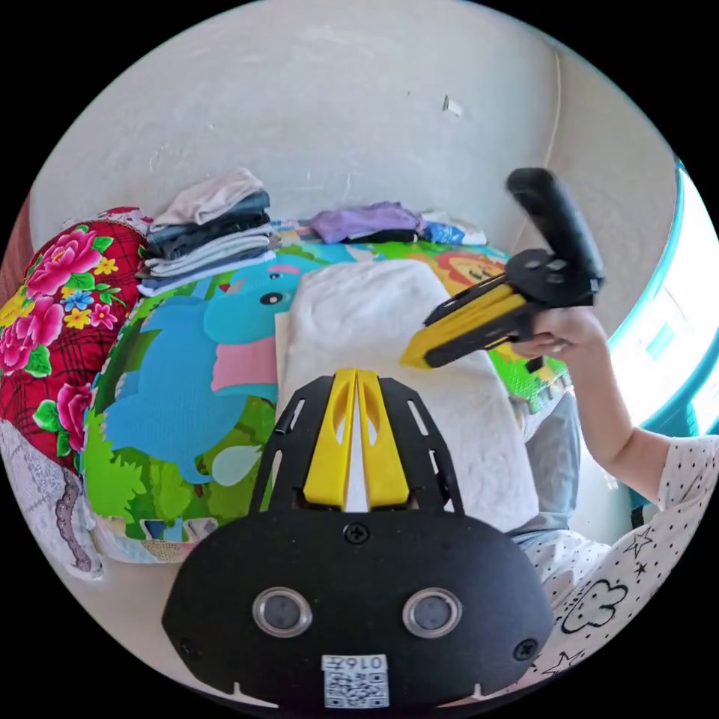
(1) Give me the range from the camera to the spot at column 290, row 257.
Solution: 64.5 centimeters
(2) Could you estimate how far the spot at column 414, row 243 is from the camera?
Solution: 85.1 centimeters
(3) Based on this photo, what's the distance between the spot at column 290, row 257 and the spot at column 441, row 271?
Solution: 53.3 centimeters
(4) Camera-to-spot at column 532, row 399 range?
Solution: 35.9 centimeters
